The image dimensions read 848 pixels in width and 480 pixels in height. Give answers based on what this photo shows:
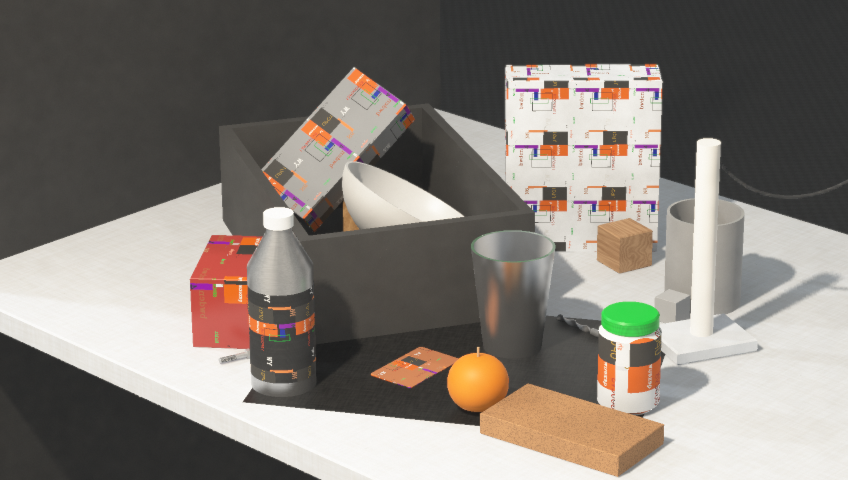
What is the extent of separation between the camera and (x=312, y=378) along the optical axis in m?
2.481

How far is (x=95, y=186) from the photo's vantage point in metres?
2.887

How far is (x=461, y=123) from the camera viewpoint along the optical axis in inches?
127.45

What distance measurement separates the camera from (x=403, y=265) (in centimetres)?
258.3

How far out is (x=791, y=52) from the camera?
574.6 centimetres

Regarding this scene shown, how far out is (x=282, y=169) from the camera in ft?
9.205

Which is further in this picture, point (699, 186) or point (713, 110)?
point (713, 110)

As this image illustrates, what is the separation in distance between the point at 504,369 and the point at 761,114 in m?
3.016

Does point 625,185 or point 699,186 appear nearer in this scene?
point 699,186

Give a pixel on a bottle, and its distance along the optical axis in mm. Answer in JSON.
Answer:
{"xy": [281, 310], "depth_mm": 2431}

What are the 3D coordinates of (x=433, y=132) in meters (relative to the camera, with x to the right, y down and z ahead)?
(0.011, -0.128, 2.896)

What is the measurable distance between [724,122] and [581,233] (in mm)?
2535

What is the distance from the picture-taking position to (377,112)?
2801 mm

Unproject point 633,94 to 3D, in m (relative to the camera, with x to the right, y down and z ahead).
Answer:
(0.237, -0.164, 2.747)

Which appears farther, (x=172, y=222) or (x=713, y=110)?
(x=713, y=110)

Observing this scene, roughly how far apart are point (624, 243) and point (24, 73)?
70.8cm

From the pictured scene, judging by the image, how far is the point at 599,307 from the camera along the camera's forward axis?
2.671 m

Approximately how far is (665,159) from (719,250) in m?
2.473
